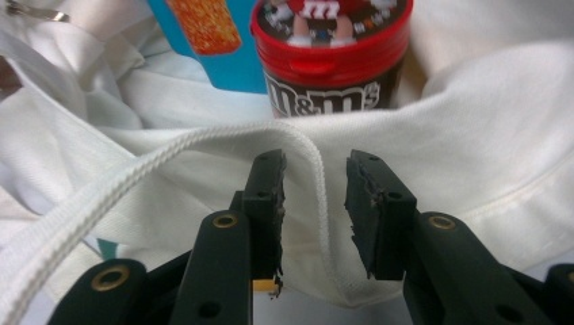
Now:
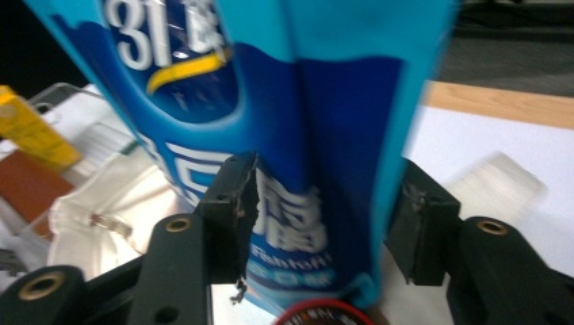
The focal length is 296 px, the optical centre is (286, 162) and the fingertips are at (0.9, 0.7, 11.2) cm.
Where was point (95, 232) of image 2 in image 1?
[18, 21]
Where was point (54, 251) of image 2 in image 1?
out of view
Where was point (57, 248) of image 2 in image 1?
out of view
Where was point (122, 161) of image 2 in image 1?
out of view
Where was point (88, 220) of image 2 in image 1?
[4, 3]
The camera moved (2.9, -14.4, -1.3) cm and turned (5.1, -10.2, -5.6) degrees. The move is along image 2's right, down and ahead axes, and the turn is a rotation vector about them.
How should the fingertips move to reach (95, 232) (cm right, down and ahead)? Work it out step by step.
Match in image 1: (18, 21)
Lens distortion: small
Corrected for the turn = (18, 21) rotated by (-5.1, 10.2, 5.6) degrees = (120, 48)
Shift in y = 48 − 232 = -184 px
Pixels from centre = 48 − 162 = -114 px
Depth = (focal length × move down − pixels from centre × move ahead) / shift = (296 × (-14.4) − (-114) × (-1.3)) / (-184) = (-4262.4 − 148.2) / (-184) = -4410.6 / (-184) = 24.0 cm
Right of the camera ≈ -15.7 cm
Down from the camera ≈ 5.8 cm
Offset = (right, down, depth) − fingertips = (-15.7, 5.8, 24.0) − (0.9, 0.7, 11.2) = (-16.6, 5.1, 12.8) cm
Between the fingers? no
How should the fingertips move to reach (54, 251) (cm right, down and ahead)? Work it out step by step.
Match in image 1: out of view, so can't triangulate
Depth ≈ 20.1 cm
Right of the camera ≈ -15.9 cm
Down from the camera ≈ 6.1 cm
Offset = (right, down, depth) − fingertips = (-15.9, 6.1, 20.1) − (0.9, 0.7, 11.2) = (-16.8, 5.4, 8.9) cm
Between the fingers? no
